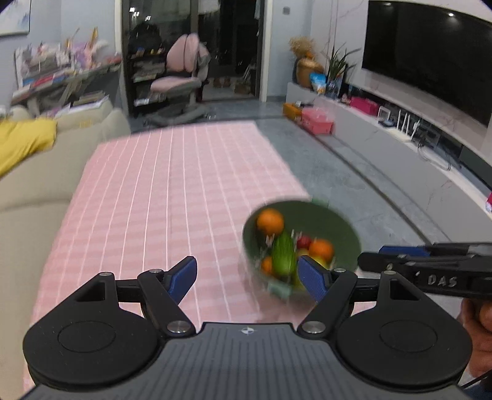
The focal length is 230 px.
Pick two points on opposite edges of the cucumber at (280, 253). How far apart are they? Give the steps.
Physical size ≈ 3.4 cm
Edge pixels: (271, 254), (294, 252)
Apparent size = √((294 - 271)² + (254 - 252)²) = 23 px
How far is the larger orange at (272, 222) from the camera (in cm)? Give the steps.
Physical size ≈ 4.5 cm
Edge pixels: (256, 222), (283, 222)
Apparent size = 283 - 256 = 27 px
Depth = focal length × physical size / apparent size = 230 × 4.5 / 27 = 38.3 cm
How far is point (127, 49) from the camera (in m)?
1.821
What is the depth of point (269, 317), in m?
0.324
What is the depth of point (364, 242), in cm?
100.4
